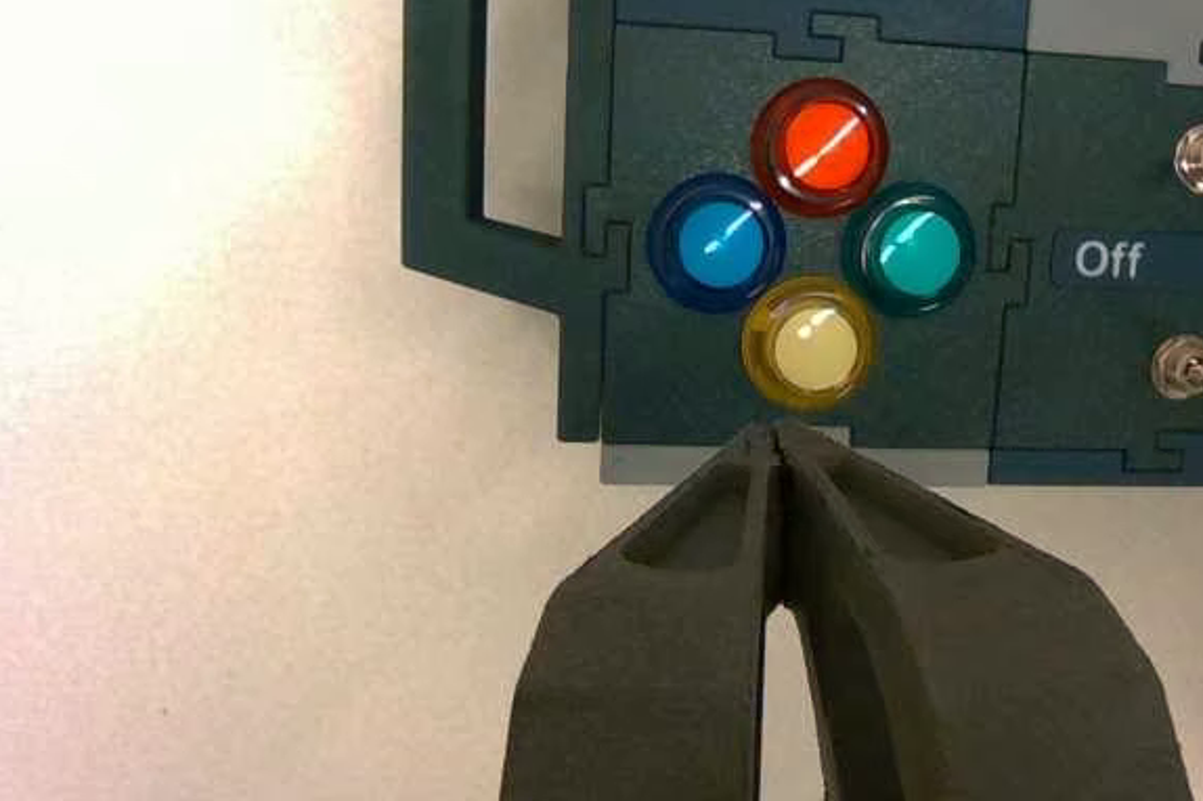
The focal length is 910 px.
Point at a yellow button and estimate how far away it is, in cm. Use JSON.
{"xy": [805, 344], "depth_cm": 19.9}
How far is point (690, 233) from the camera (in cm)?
19.5
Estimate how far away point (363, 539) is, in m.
0.296
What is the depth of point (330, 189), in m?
0.280
